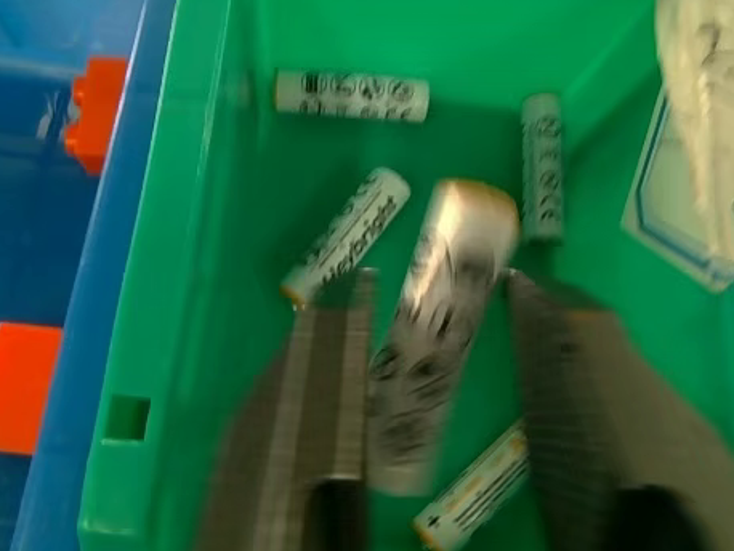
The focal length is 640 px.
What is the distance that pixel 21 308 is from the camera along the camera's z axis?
178 mm

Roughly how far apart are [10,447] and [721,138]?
172 mm

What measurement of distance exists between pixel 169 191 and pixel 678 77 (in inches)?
4.12

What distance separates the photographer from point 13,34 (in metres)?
0.182

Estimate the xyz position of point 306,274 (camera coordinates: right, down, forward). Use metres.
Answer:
(-0.017, 0.000, 0.183)

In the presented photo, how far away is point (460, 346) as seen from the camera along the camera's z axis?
10.6 cm

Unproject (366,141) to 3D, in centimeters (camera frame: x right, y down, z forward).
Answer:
(0.0, -4.4, 20.4)

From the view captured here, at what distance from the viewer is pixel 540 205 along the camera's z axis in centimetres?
19.5

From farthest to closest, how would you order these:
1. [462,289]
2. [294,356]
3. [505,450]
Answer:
1. [505,450]
2. [462,289]
3. [294,356]

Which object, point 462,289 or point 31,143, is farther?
point 31,143

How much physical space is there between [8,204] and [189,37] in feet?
0.341

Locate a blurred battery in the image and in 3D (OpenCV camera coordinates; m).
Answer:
(439, 341), at (0.012, 0.011, 0.105)

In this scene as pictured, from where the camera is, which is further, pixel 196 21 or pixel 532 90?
pixel 532 90

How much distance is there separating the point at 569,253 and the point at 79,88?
6.03 inches

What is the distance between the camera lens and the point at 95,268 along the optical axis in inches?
4.70

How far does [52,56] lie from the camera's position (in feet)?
0.625

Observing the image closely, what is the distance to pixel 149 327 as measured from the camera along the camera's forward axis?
0.331 feet

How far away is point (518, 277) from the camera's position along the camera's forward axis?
9.5 cm
